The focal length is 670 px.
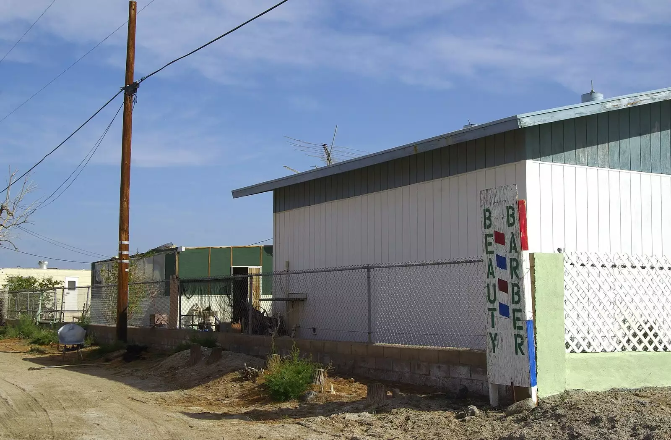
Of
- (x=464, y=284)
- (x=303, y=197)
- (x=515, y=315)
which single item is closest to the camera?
(x=515, y=315)

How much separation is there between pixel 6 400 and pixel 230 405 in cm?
336

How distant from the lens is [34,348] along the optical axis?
18.6 m

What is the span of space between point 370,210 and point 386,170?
33.9 inches

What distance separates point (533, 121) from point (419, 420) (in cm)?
450

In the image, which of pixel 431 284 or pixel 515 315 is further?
pixel 431 284

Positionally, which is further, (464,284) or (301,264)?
(301,264)

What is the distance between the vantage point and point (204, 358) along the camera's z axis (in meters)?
12.2

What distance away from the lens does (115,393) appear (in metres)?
10.7

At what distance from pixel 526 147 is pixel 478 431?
458 centimetres

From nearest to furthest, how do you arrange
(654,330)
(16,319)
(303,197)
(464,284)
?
1. (654,330)
2. (464,284)
3. (303,197)
4. (16,319)

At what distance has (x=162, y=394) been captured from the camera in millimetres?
10445

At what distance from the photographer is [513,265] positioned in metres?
7.41

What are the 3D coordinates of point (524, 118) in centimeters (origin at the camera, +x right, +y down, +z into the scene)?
(261, -140, 925)

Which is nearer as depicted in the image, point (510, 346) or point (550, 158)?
point (510, 346)

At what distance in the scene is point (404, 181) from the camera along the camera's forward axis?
11992mm

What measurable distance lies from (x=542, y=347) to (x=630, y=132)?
5.20 meters

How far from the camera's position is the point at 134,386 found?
37.8 feet

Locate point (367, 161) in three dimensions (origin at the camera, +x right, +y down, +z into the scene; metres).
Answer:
(0.57, -1.06, 12.11)

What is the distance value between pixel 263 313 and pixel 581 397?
8.56 m

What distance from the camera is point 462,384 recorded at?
845 cm

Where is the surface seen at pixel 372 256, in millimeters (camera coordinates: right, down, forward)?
(698, 698, 12742)

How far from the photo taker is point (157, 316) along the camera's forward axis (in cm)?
1870
